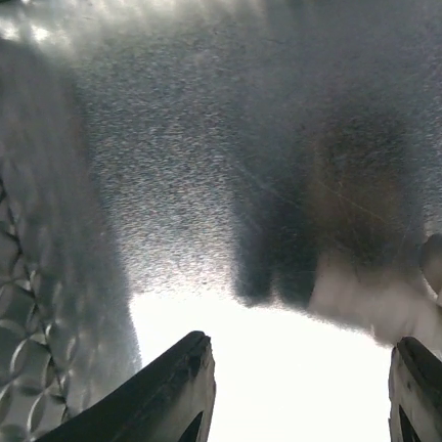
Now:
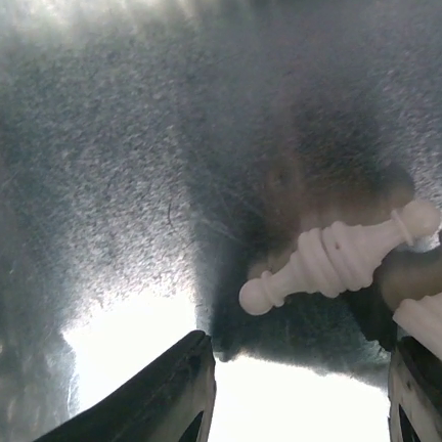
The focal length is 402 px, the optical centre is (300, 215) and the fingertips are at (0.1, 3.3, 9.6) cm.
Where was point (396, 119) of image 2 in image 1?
out of view
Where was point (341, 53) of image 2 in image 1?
[404, 39]
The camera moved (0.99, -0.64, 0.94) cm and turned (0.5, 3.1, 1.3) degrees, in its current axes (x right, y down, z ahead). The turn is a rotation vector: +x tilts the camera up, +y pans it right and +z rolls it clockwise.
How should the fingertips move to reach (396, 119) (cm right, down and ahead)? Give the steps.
Match in image 1: out of view, so can't triangulate
Depth ≈ 9.2 cm
Right of the camera = (x − centre x) × depth / focal length = (396 − 300) × 9.2 / 402 = 2.2 cm
Down from the camera = (y − centre y) × depth / focal length = (119 − 215) × 9.2 / 402 = -2.2 cm
From the fingertips = (right, down, depth) − fingertips = (2.2, -2.2, 9.2) − (0.1, 3.3, 9.6) = (2.1, -5.5, -0.4) cm
Between the fingers? no
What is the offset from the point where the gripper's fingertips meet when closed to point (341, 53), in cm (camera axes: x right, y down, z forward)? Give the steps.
Match in image 1: (404, 39)
Lens distortion: small
Corrected for the turn = (404, 39) rotated by (-0.5, -3.1, -1.3) degrees = (377, 43)
Shift in x = 377 − 341 = 36 px
Pixels from centre = 377 − 300 = 77 px
Depth = (focal length × move right − pixels from centre × move ahead) / shift = (402 × 0.99 − 77 × 0.94) / 36 = (397.98 − 72.38) / 36 = 325.6 / 36 = 9.0 cm
Right of the camera = (x − centre x) × depth / focal length = (341 − 300) × 9.0 / 402 = 0.9 cm
Down from the camera = (y − centre y) × depth / focal length = (53 − 215) × 9.0 / 402 = -3.6 cm
From the fingertips = (right, down, depth) − fingertips = (0.9, -3.6, 9.0) − (0.1, 3.3, 9.6) = (0.8, -6.9, -0.6) cm
Between the fingers? no
